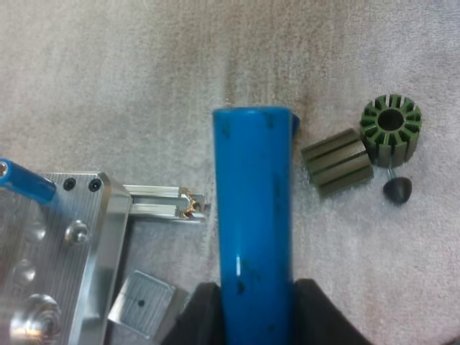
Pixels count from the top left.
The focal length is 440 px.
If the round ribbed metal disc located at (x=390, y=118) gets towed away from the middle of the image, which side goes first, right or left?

Right

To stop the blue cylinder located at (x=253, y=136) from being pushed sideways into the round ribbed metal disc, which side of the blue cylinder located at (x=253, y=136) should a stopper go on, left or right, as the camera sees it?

Right

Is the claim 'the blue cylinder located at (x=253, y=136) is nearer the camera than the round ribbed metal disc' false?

No

